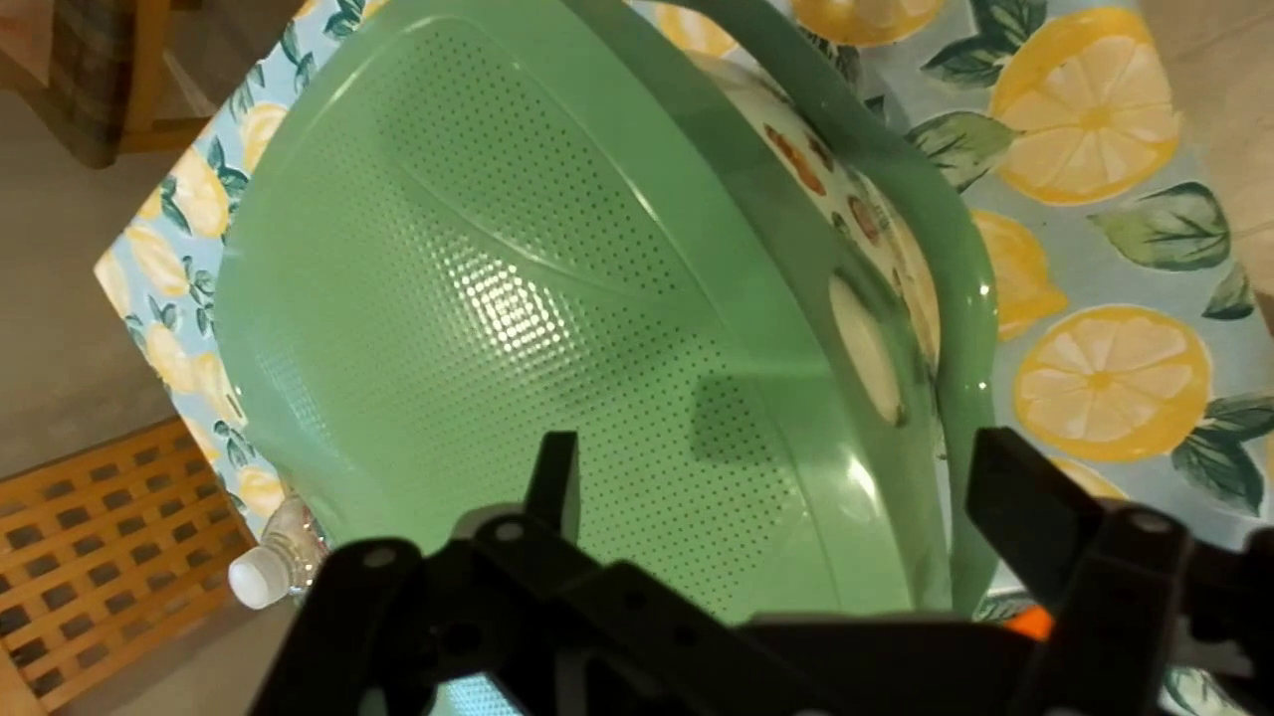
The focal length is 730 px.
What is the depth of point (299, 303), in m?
0.229
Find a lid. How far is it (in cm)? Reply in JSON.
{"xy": [259, 570], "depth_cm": 35.4}
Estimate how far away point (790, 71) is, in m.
0.273
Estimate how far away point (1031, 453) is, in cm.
14.1
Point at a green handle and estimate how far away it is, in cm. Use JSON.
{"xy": [869, 147], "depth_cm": 27.8}
